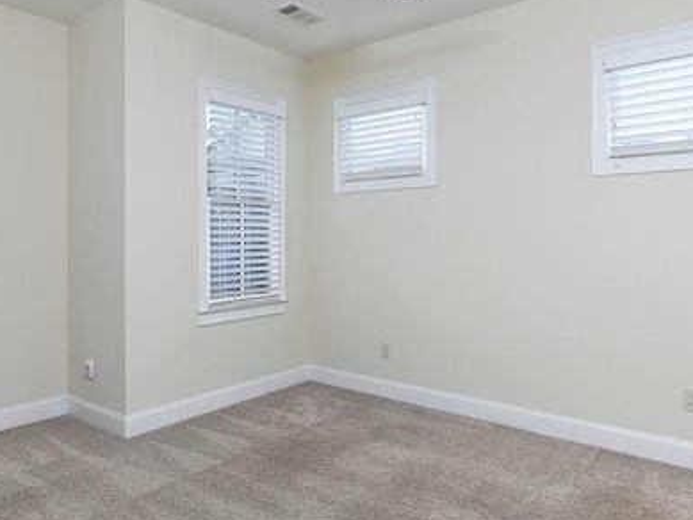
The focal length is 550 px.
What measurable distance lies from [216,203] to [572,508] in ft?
9.43

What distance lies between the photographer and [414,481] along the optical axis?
9.88 ft

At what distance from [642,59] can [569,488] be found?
2406mm

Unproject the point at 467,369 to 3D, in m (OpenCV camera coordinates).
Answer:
(0.84, 0.78, 4.10)

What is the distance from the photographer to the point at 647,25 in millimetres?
3365

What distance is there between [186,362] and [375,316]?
157cm

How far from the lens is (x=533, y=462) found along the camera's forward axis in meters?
3.33

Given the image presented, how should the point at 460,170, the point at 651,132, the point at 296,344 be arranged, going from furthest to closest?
the point at 296,344, the point at 460,170, the point at 651,132

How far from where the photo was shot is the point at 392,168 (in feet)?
14.4

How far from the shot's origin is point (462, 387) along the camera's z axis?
4130 millimetres

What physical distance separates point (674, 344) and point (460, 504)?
1586 millimetres

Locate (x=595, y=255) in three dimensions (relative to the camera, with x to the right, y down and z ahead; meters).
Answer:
(1.49, -0.03, 3.60)

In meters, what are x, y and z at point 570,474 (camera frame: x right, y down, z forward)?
(1.18, 1.15, 3.18)

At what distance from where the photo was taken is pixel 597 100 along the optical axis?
139 inches

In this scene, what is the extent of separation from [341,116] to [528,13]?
1573 mm

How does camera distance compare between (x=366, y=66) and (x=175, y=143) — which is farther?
(x=366, y=66)

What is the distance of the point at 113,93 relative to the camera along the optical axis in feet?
11.2

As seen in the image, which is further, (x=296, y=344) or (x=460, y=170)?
(x=296, y=344)

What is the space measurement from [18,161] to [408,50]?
9.69 feet

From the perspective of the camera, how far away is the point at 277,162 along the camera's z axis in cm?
459

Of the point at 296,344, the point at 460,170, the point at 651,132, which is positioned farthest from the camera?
the point at 296,344

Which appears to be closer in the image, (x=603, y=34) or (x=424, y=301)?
(x=603, y=34)

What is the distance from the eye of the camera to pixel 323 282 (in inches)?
191
